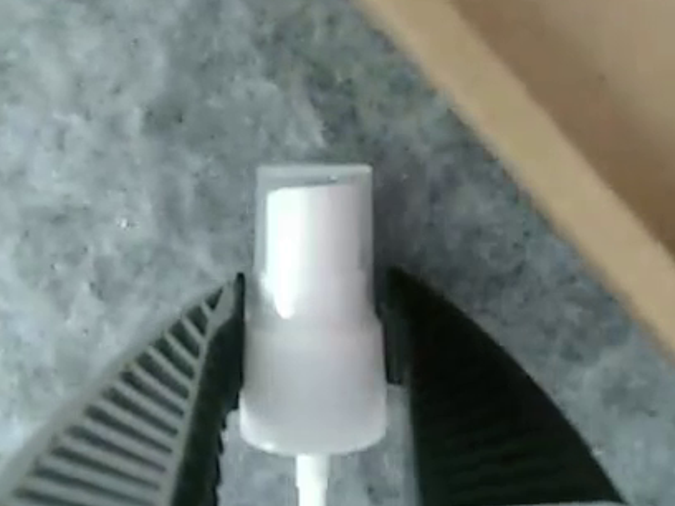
How far away from the viewer does the surface at column 657, row 109 sit? (in centimeters)
about 12.0 centimeters
How much distance separates the camera from the surface at column 290, row 267? (in centimeters)
about 11.8 centimeters
Estimate the distance between the camera and the surface at column 275, row 95. (in centimeters)
about 12.3 centimeters
What's the length of the vector from the surface at column 667, row 172 to the surface at column 571, row 339? (in centimeters)
about 3.2 centimeters
What's the distance between the surface at column 293, row 23 and the surface at column 344, row 437? (in centimeters)
about 6.7 centimeters
Between the surface at column 657, row 109 and the surface at column 290, row 267, what's the distance? (in centimeters)
about 6.4 centimeters
